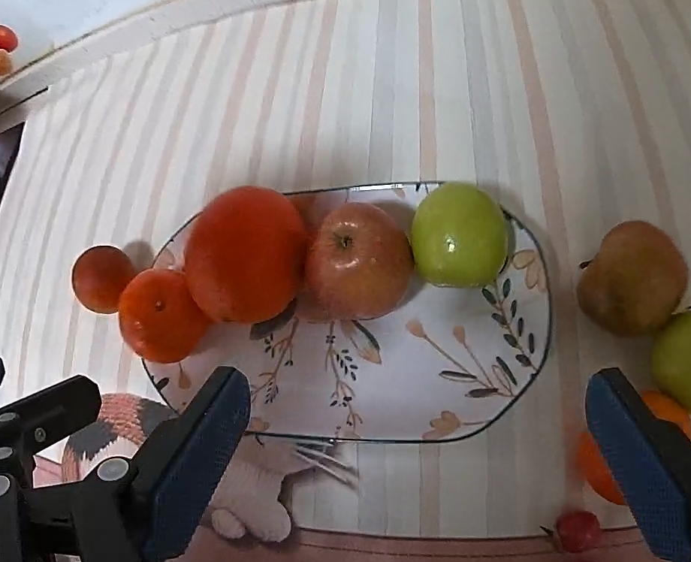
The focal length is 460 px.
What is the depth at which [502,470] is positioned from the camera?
0.803 feet

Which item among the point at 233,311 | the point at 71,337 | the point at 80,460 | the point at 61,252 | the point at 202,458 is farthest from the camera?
the point at 61,252

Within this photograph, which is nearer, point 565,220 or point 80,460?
point 565,220

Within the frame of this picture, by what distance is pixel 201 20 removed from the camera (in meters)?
0.446

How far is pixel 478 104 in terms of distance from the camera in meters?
0.322

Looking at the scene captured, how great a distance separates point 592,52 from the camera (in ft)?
1.010

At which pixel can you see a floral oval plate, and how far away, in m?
(420, 382), 0.267 m

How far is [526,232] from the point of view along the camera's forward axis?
0.253 metres

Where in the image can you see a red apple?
[357,260]

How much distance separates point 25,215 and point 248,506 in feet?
1.368

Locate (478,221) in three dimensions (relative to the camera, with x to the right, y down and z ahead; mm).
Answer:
(69, -31, 234)

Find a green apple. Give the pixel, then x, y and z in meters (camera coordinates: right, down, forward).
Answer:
(459,236), at (0.059, -0.023, 0.235)

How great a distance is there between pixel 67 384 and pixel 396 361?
18.6 centimetres

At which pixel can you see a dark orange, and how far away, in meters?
(102,279), 0.321 meters

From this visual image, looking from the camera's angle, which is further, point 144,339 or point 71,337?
point 71,337

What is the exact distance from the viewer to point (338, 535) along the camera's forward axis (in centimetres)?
26.0

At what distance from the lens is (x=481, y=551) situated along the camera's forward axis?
23.3 centimetres

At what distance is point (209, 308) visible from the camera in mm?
262

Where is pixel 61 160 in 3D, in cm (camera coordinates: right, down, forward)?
(-33.7, -13.0, 45.7)

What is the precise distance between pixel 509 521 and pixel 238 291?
0.204 m

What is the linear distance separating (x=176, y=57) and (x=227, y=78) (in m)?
0.097

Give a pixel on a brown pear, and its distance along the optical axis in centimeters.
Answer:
(632, 277), 20.2 centimeters
